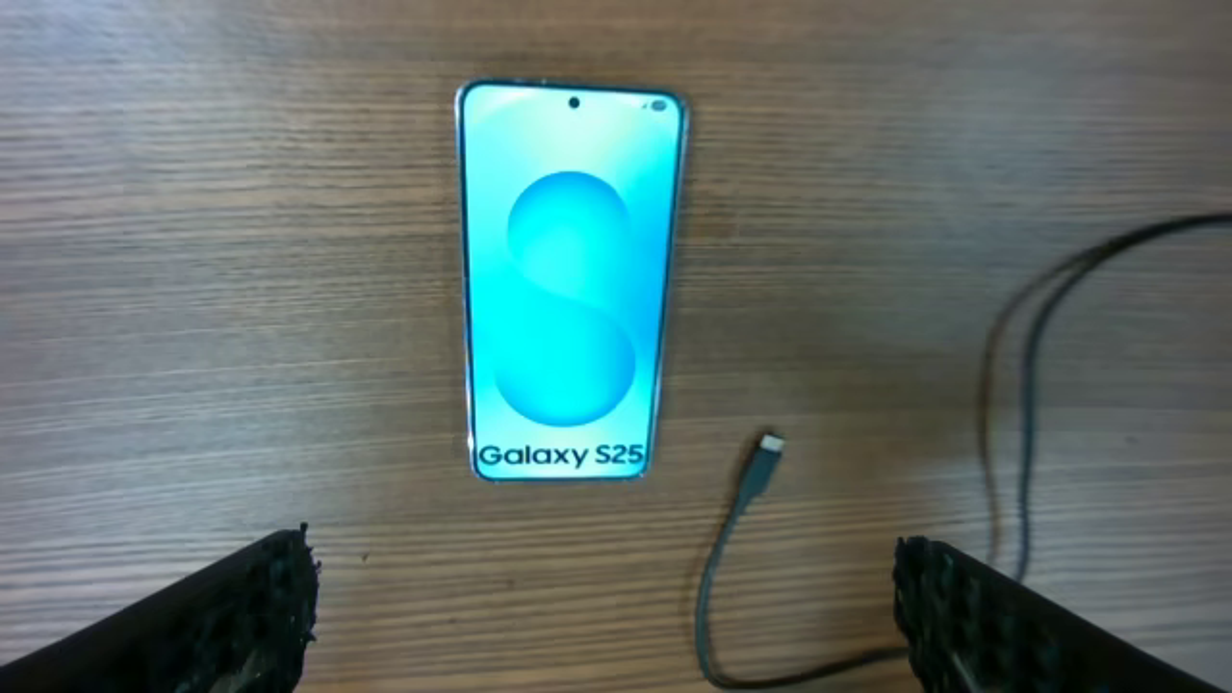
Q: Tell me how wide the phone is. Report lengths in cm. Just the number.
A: 6.9
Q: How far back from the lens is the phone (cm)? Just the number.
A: 19.5
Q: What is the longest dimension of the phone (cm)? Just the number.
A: 14.4
